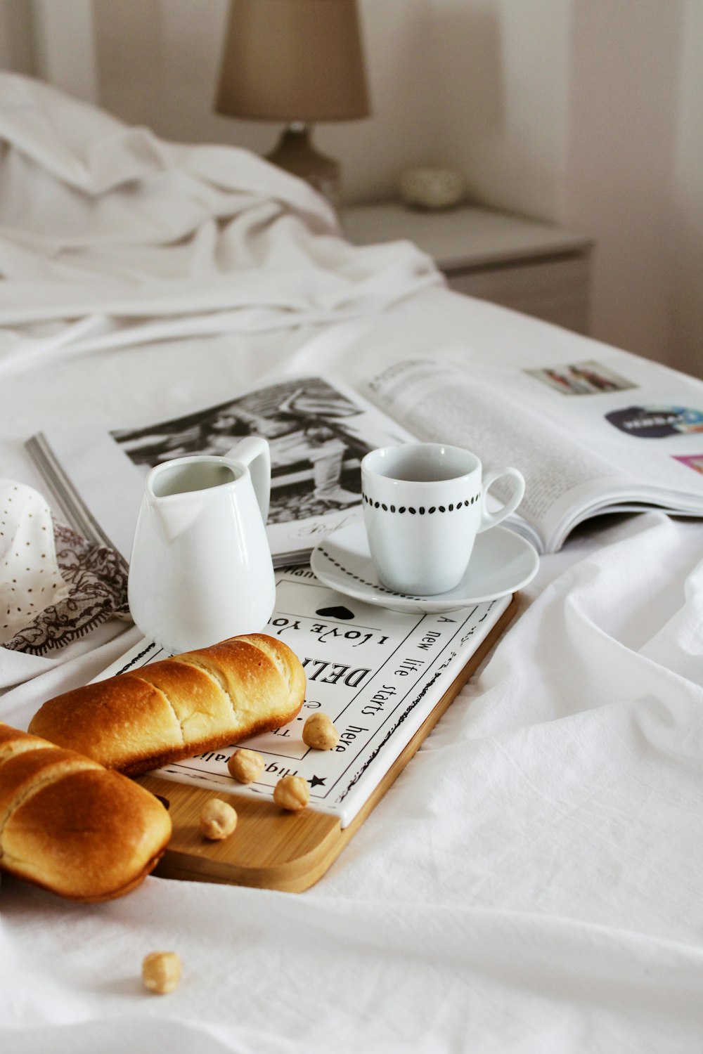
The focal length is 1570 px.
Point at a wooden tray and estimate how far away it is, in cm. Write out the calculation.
Pixel: (278, 830)
Edge pixels: (164, 877), (514, 615)
Apparent span = √((514 − 164)² + (877 − 615)²) = 437 px
Physical span ≈ 18.9 cm
Depth = focal length × physical span / apparent span = 1570 × 18.9 / 437 = 67.9 cm
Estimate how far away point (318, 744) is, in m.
0.723
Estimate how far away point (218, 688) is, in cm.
71.8
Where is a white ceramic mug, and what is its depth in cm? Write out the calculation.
Pixel: (427, 512)
Edge pixels: (391, 588), (458, 447)
Apparent span = √((458 − 391)² + (588 − 447)²) = 156 px
Physical span ≈ 8.4 cm
Depth = focal length × physical span / apparent span = 1570 × 8.4 / 156 = 84.5 cm
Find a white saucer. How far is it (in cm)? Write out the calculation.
Pixel: (476, 584)
Edge pixels: (310, 565), (536, 571)
Apparent span = √((536 − 310)² + (571 − 565)²) = 226 px
Physical span ≈ 12.5 cm
Depth = focal length × physical span / apparent span = 1570 × 12.5 / 226 = 86.8 cm
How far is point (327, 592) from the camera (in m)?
0.872
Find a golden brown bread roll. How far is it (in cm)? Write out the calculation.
Pixel: (179, 705)
Edge pixels: (29, 731), (304, 674)
Apparent span = √((304 − 29)² + (731 − 674)²) = 281 px
Physical span ≈ 12.7 cm
Depth = focal length × physical span / apparent span = 1570 × 12.7 / 281 = 71.0 cm
